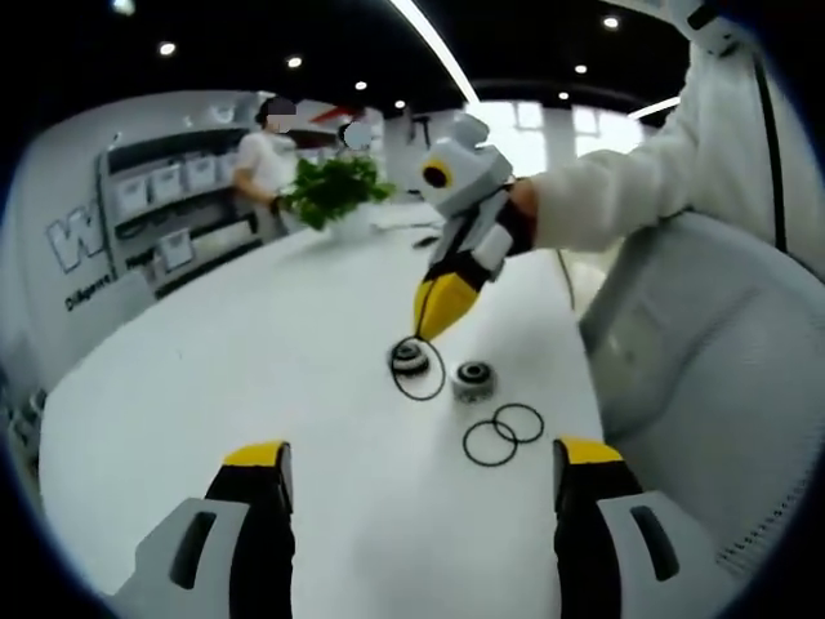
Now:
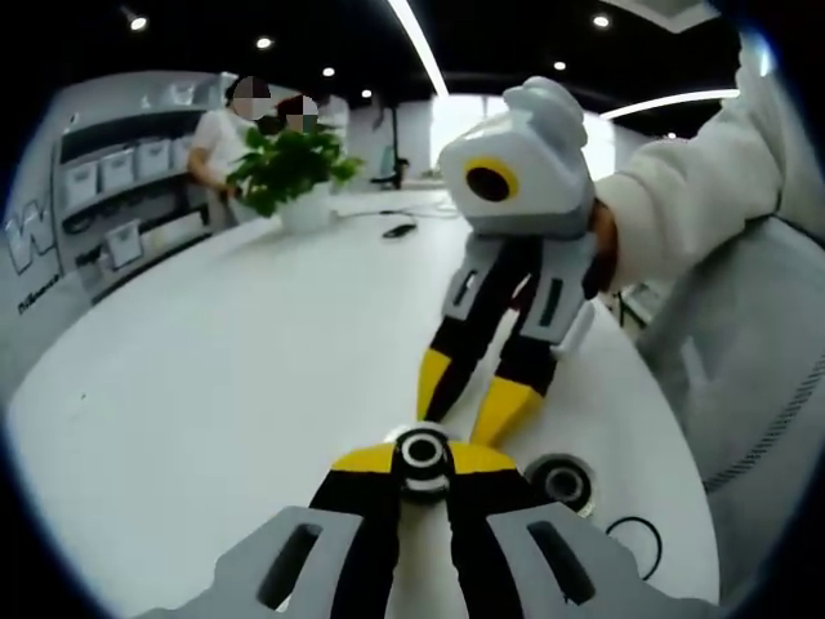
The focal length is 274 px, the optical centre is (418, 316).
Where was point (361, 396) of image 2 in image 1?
[385, 337]
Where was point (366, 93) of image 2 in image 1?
[400, 104]
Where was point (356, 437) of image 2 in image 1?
[379, 353]
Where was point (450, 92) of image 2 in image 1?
[480, 99]
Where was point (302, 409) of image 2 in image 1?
[352, 343]
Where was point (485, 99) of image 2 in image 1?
[515, 105]
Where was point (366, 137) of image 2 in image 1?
[402, 148]
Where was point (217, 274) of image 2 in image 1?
[282, 274]
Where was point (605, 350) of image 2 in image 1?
[548, 319]
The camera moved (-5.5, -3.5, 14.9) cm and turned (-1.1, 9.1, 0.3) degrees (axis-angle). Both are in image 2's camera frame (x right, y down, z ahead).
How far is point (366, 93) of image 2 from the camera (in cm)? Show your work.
Same point in image 1: (400, 104)
Lens distortion: too large to triangulate
Depth by eye ≈ 351.4 cm
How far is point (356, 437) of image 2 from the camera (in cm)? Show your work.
Same point in image 1: (379, 353)
Lens distortion: too large to triangulate
Depth by eye ≈ 14.8 cm
